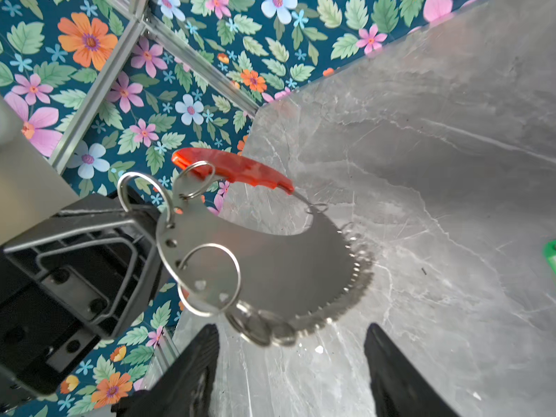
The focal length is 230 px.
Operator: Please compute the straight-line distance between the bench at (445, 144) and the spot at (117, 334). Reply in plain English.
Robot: The estimated distance from the spot at (117, 334) to the bench at (445, 144) is 38.0 centimeters.
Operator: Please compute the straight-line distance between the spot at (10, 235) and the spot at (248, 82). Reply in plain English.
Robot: The estimated distance from the spot at (248, 82) to the spot at (10, 235) is 74.4 centimeters.
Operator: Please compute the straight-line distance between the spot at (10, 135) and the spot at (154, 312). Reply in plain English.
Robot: The estimated distance from the spot at (154, 312) to the spot at (10, 135) is 70.2 centimeters.
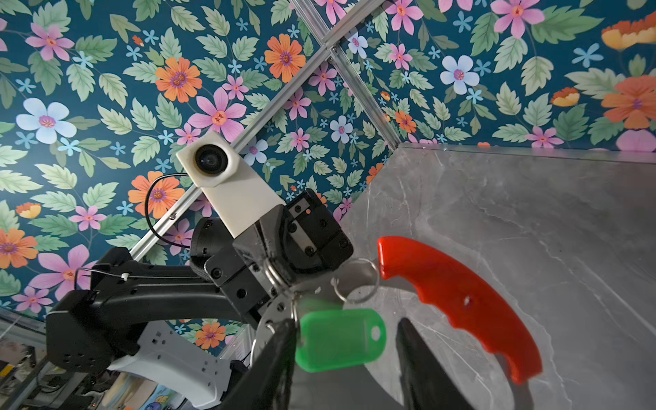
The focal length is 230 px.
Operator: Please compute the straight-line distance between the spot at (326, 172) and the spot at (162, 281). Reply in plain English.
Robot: The estimated distance from the spot at (162, 281) to the spot at (326, 172) is 60.8 centimeters.
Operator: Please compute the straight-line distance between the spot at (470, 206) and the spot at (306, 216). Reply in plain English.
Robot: The estimated distance from the spot at (306, 216) to the spot at (470, 206) is 42.8 centimeters.
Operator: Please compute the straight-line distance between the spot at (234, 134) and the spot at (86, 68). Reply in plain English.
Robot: The estimated distance from the spot at (86, 68) to the spot at (234, 134) is 32.3 centimeters.
